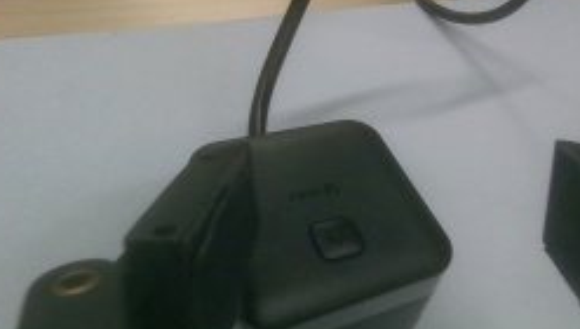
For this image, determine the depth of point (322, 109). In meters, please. The camera is 0.251 m from point (322, 109).
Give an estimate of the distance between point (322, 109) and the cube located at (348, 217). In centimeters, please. I get 12.3 cm.
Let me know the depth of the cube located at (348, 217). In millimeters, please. Estimated at 135 mm.
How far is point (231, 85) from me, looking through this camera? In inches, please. Point (231, 85) sits about 10.1 in away.
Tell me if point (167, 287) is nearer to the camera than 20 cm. Yes
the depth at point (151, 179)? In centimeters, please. Point (151, 179) sits about 21.4 cm away.
